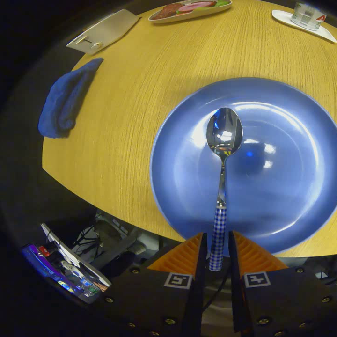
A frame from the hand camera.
Query: Let me know the depth of the surface at (322, 92).
A: 10 mm B: 44 mm C: 21 mm D: 91 mm
Result: D
Query: What's the camera-distance offset of the surface at (152, 93) beyond the blue plate at pixel (306, 187)?
A: 40 mm B: 21 mm C: 11 mm D: 76 mm
Result: D
Query: Which is nearer in depth, the surface at (196, 243) or the surface at (235, 212)?
A: the surface at (196, 243) B: the surface at (235, 212)
Result: A
Query: distance from camera to the spoon at pixel (223, 155)?
A: 139 mm B: 278 mm
Result: A
Query: What is the true 3D distance from the spoon at pixel (223, 155) to the surface at (152, 93)?
A: 78 mm B: 140 mm
Result: B
Query: Can you measure the surface at (235, 212) to the surface at (322, 92)?
A: 322 mm B: 210 mm C: 495 mm D: 137 mm
Result: B
Query: What's nearer the camera in this picture, the surface at (276, 237) or the surface at (325, 146)?
A: the surface at (276, 237) B: the surface at (325, 146)
Result: B
